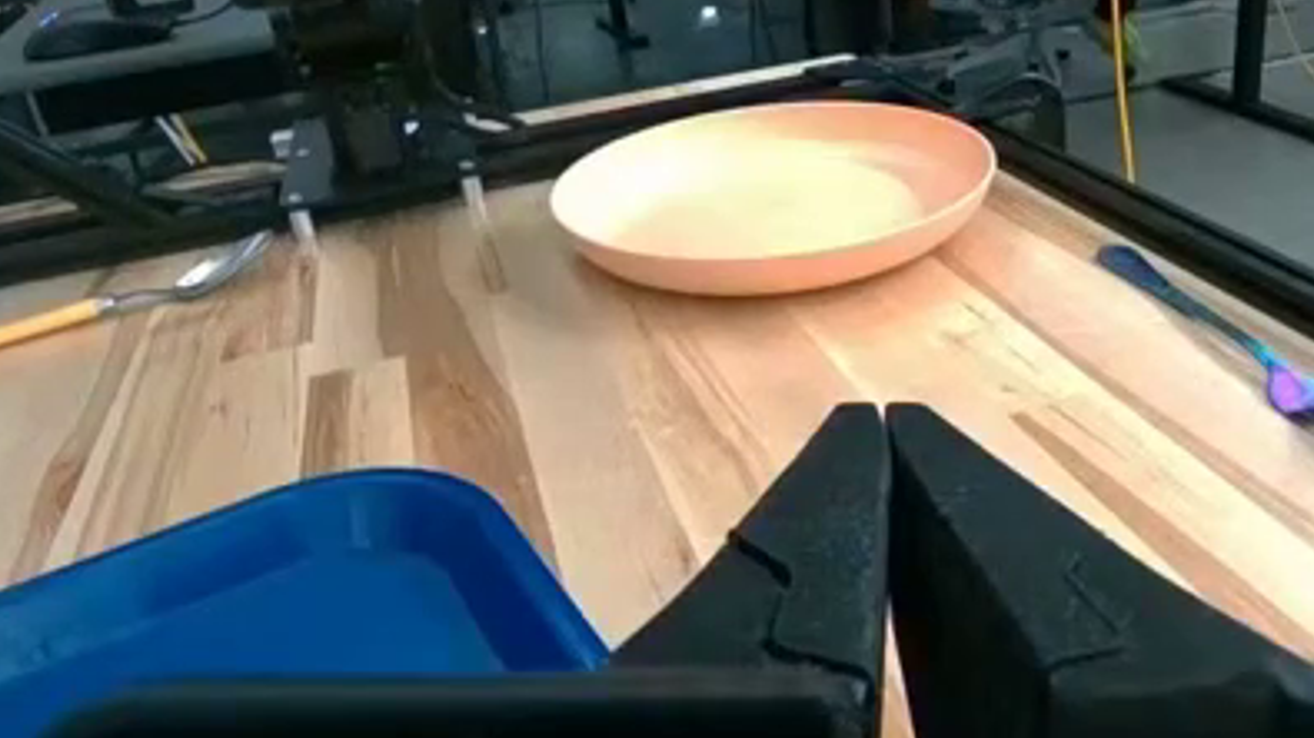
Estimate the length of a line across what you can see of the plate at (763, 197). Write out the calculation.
Physical span ≈ 23.8 cm
Edge pixels: (553, 199), (979, 199)
Apparent span = 979 − 553 = 426 px
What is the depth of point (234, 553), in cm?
36.9
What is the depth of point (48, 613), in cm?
34.3
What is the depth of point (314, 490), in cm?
38.2
